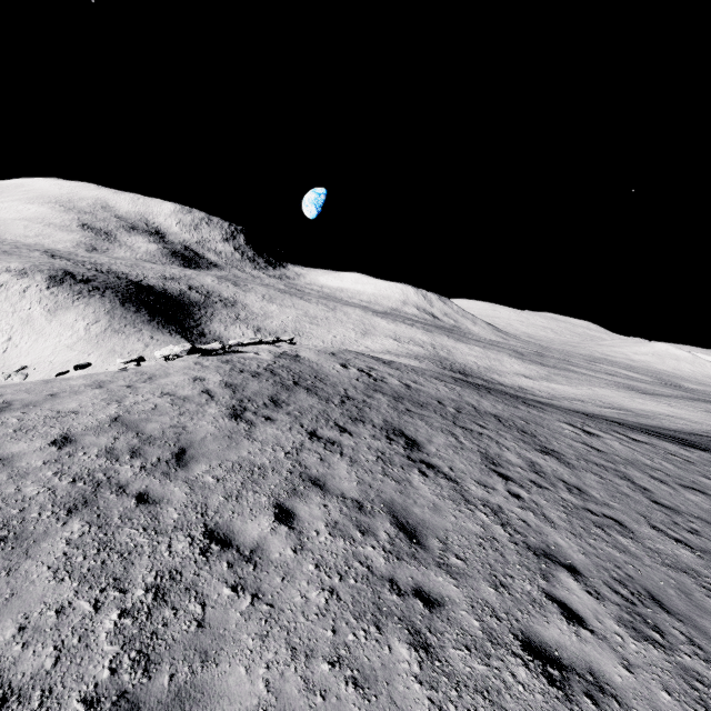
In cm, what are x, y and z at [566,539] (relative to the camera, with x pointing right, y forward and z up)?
(388, 655, -339)

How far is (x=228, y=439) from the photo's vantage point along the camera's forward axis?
7.53 m

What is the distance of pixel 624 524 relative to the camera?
7637 mm

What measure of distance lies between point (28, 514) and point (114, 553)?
4.37 feet

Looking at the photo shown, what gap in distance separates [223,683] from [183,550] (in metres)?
1.70

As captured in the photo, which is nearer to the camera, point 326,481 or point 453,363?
point 326,481

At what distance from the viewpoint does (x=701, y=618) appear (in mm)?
5238

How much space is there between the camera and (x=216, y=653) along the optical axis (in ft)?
10.7

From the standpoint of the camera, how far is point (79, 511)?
4.64m

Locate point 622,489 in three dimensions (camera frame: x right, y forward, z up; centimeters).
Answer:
(727, 968, -365)

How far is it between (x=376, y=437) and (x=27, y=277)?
8210cm

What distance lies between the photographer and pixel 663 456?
1443 centimetres

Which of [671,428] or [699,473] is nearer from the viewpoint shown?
[699,473]

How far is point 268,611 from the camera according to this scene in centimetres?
382

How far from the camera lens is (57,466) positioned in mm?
5445

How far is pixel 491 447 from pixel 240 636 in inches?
352

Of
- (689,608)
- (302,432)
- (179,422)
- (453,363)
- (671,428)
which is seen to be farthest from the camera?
(453,363)

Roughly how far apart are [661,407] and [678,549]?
207 feet

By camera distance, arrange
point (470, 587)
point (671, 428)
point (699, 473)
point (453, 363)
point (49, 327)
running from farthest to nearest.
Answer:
point (453, 363)
point (49, 327)
point (671, 428)
point (699, 473)
point (470, 587)

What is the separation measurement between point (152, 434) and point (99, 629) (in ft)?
13.8

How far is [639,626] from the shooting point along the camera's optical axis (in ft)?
15.8

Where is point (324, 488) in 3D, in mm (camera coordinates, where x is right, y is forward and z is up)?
(-555, 6461, -2413)

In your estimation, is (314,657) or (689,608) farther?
(689,608)
